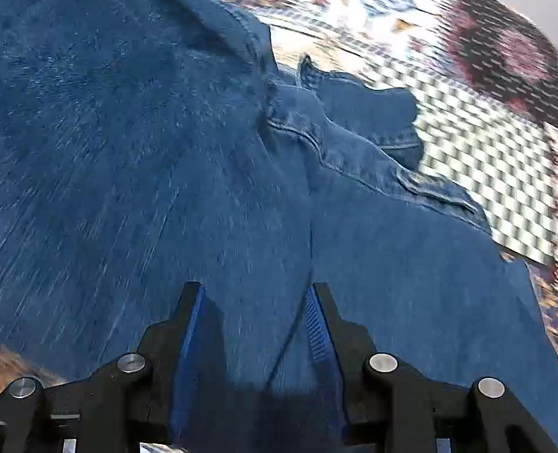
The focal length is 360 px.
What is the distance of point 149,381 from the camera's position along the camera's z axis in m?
0.073

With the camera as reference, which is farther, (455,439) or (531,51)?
(531,51)

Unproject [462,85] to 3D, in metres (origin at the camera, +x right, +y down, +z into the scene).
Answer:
(0.235, -0.173, 0.393)

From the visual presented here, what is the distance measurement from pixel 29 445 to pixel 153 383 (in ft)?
0.106

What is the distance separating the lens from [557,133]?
0.391 meters

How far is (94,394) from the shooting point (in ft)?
0.210

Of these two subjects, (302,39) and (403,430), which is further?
(302,39)

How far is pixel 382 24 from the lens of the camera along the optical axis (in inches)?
15.77

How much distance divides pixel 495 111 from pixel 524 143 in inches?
2.13

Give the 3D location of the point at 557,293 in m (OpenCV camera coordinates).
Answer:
(0.280, 0.071, 0.282)

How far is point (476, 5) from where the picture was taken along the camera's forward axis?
42.6 cm

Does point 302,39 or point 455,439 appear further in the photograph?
point 302,39

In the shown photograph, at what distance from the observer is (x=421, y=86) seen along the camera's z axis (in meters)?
0.386

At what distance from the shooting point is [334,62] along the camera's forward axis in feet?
1.242

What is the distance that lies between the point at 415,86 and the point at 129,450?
1.417 feet

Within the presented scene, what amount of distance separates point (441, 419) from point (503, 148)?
15.54 inches

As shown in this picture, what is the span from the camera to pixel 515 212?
330 millimetres

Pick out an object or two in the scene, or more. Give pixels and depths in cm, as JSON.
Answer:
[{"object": "patterned bed quilt", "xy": [470, 63], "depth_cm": 40.0}]
